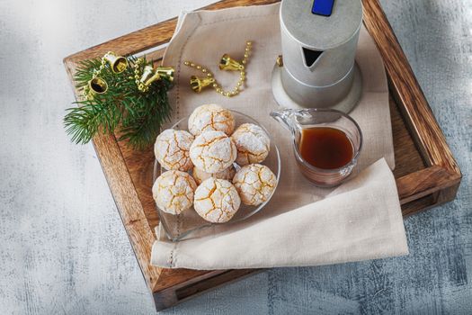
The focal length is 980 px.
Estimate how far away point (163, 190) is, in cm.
91.6
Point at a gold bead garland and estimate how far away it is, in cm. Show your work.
Pixel: (217, 83)
Opposite edges: (185, 65), (244, 68)
Size in the image = sqrt((244 - 185)^2 + (68 - 65)^2) = 59 px
True size ≈ 6.1 cm
Distance = focal length * true size / size in the image = 980 * 6.1 / 59 = 101.3 cm
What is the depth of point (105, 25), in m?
1.23
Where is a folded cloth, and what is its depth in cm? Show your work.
Pixel: (306, 232)
Opposite edges: (153, 263), (399, 211)
Size in the image = sqrt((399 - 153)^2 + (263 - 211)^2) = 251 px
True size ≈ 23.8 cm
Distance = focal length * true size / size in the image = 980 * 23.8 / 251 = 92.9 cm
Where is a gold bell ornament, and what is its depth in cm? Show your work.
Pixel: (155, 76)
Opposite edges: (138, 85), (173, 68)
Size in the image = sqrt((173 - 138)^2 + (85 - 68)^2) = 39 px
True size ≈ 3.9 cm
Distance = focal length * true size / size in the image = 980 * 3.9 / 39 = 98.0 cm
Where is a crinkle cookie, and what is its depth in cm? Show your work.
Pixel: (217, 200)
Opposite edges: (195, 191), (237, 209)
Size in the image = sqrt((237 - 195)^2 + (209 - 191)^2) = 46 px
True size ≈ 4.3 cm
Distance = focal length * true size / size in the image = 980 * 4.3 / 46 = 91.6 cm
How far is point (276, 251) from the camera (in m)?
0.92
